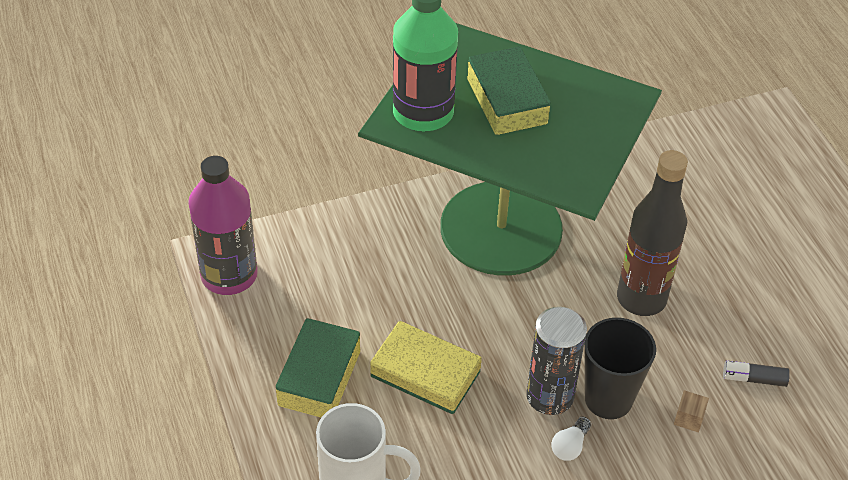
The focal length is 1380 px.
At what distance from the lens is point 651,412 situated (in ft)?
4.995

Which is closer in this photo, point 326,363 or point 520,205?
point 326,363

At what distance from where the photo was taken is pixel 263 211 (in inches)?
101.72

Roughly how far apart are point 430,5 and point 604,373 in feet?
1.378

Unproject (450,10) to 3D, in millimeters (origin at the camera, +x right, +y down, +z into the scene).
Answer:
(57, -493, 2968)

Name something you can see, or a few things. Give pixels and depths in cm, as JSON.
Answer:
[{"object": "bottle", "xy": [424, 66], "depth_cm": 144.0}, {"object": "block", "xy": [691, 411], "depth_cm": 149.1}]

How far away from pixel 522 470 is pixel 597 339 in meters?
0.162

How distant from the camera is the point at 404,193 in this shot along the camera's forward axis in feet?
5.661

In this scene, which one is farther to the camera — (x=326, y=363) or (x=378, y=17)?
(x=378, y=17)

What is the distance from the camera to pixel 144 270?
248.6 cm

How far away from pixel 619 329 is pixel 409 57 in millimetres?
368

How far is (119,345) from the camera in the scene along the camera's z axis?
93.60 inches

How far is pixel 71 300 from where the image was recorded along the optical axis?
2438 millimetres

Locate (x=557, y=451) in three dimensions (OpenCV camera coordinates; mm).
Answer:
(141, 224, 1463)

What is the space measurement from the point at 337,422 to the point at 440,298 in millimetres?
270

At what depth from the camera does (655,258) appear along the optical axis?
1529mm

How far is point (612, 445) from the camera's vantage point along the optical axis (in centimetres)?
149.4
